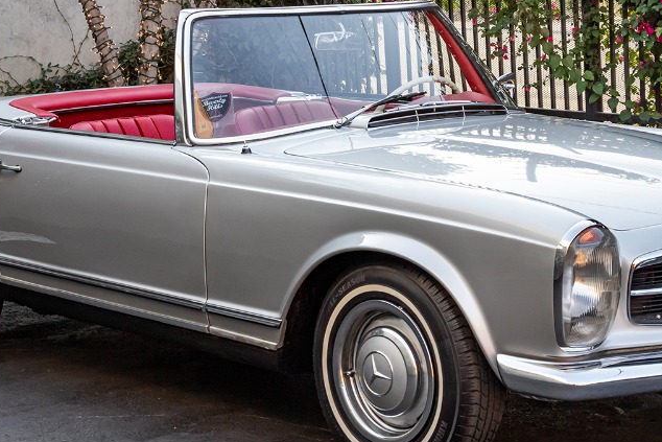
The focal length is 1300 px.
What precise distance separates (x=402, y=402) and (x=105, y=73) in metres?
7.44

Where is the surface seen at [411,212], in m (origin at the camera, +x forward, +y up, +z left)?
(3.67, 0.02, -0.23)

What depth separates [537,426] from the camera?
4.32 meters

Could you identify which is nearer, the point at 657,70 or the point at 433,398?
the point at 433,398

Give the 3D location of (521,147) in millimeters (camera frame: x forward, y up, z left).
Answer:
(4201, 238, -620)

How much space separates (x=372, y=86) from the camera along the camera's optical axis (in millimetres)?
4695

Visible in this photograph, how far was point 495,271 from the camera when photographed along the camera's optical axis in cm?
346

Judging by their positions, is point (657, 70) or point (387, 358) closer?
point (387, 358)

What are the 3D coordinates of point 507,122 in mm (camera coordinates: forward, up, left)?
(4704, 357, -645)

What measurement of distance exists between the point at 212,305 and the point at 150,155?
61cm

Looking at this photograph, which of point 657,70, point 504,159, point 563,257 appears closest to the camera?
point 563,257

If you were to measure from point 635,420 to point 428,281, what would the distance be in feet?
3.76

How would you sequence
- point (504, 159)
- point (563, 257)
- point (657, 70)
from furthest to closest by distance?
1. point (657, 70)
2. point (504, 159)
3. point (563, 257)

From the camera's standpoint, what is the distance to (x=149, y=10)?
10.3m

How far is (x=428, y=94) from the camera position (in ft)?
15.5

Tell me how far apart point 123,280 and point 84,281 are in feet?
0.77

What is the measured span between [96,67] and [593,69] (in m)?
5.46

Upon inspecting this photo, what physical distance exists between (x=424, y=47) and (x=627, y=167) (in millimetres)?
1237

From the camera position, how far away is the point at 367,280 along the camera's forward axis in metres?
3.78

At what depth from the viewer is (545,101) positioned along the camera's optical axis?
10326 mm

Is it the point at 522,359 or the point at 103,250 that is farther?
the point at 103,250

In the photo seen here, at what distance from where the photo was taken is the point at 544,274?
3350mm

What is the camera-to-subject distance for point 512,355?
346 cm
